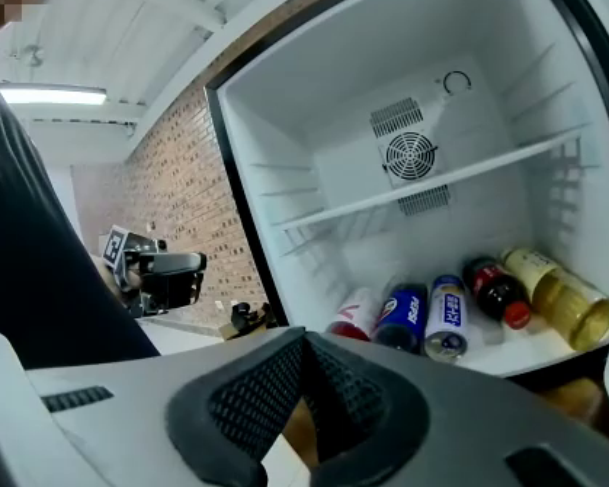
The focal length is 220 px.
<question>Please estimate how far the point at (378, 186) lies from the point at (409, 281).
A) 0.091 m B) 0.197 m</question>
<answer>B</answer>
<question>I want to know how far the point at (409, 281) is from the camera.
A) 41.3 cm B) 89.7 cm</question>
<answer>A</answer>
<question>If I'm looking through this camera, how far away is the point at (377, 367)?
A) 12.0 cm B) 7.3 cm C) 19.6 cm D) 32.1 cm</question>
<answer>B</answer>
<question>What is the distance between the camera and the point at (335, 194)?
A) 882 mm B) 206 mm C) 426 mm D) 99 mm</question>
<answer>C</answer>
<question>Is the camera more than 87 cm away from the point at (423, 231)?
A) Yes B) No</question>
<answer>B</answer>
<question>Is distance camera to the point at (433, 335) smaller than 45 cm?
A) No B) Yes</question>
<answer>B</answer>
